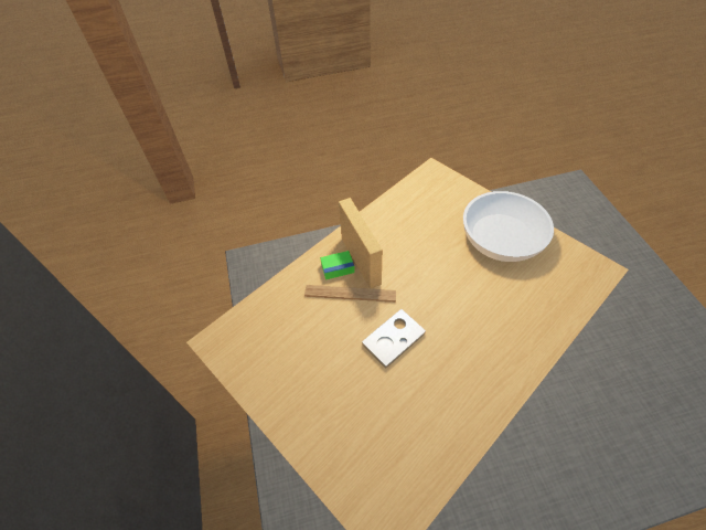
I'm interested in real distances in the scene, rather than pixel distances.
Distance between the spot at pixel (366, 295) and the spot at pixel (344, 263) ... 2.6 inches
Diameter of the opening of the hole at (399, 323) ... 0.8 inches
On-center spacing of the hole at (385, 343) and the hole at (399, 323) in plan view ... 1.6 inches
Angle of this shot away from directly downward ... 37°
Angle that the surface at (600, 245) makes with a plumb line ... 90°
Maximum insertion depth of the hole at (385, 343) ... 0.2 inches
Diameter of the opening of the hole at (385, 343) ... 1.0 inches
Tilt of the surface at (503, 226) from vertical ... 90°
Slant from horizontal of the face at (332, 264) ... 2°
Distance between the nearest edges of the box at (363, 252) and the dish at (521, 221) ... 6.5 inches
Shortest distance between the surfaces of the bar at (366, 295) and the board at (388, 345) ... 0.8 inches
